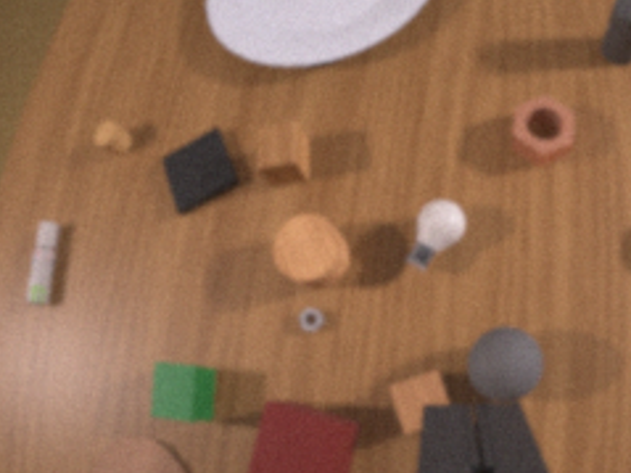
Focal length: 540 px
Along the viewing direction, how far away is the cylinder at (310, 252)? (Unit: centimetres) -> I'd say 32.8 centimetres.
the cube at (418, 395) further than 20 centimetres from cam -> yes
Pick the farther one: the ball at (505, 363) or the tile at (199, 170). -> Farther: the tile
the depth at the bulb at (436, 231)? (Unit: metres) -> Roughly 0.313 metres from the viewpoint.
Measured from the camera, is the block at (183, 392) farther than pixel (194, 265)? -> no
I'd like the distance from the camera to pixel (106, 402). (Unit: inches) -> The depth is 14.6 inches.
